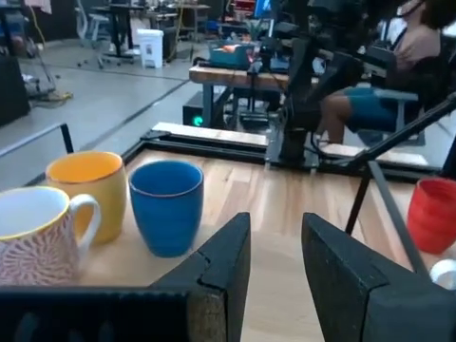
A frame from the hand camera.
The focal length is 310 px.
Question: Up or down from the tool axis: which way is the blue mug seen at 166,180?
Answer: Down.

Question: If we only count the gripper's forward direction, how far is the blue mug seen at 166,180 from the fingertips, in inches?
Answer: 11.1 inches.

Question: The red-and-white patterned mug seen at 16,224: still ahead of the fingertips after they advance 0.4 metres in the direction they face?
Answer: No.

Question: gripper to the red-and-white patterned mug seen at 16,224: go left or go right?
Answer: Left.

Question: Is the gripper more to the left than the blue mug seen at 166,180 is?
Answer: No.

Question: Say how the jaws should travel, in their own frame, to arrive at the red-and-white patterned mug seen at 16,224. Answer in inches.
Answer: 9.6 inches left, then 3.7 inches down, then 6.6 inches forward.

